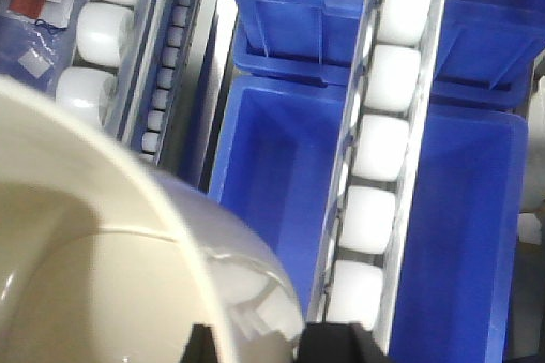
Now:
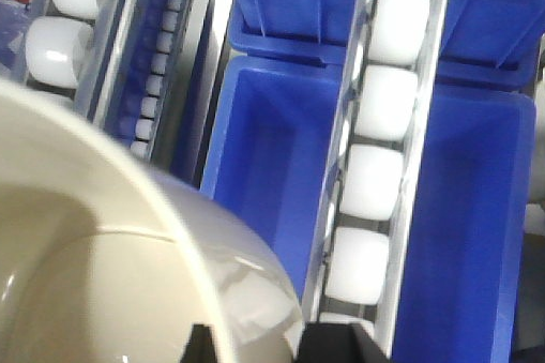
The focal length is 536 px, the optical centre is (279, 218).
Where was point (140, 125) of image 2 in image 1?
[147, 138]
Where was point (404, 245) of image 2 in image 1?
[397, 275]
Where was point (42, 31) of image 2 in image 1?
[71, 80]
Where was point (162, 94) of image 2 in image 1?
[167, 108]
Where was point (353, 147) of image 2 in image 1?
[351, 187]
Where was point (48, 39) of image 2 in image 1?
[77, 88]
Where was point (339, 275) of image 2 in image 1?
[339, 304]
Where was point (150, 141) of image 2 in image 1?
[156, 154]
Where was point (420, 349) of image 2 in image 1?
[417, 357]
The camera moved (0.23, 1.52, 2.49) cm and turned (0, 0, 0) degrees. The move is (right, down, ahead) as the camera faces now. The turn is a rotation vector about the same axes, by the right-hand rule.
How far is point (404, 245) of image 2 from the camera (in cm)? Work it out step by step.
In image 1: (397, 275)
Lens distortion: small
Corrected for the turn = (397, 275) rotated by (0, 0, 0) degrees = (397, 275)
Shift in y = 275 − 245 = 30 px
Pixels from centre = 275 − 218 = 57 px
Depth = (focal length × move down − pixels from centre × move ahead) ÷ shift = (536 × 1.52 − 57 × 2.49) ÷ 30 = (814.72 − 141.93) ÷ 30 = 672.79 ÷ 30 = 22.4 cm
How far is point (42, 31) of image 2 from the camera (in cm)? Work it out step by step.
In image 1: (71, 80)
Lens distortion: small
Corrected for the turn = (71, 80) rotated by (0, 0, 0) degrees = (71, 80)
Shift in y = 80 − 31 = 49 px
Pixels from centre = 80 − 218 = -138 px
Depth = (focal length × move down − pixels from centre × move ahead) ÷ shift = (536 × 1.52 − (-138) × 2.49) ÷ 49 = (814.72 − (-343.62)) ÷ 49 = 1158.34 ÷ 49 = 23.6 cm
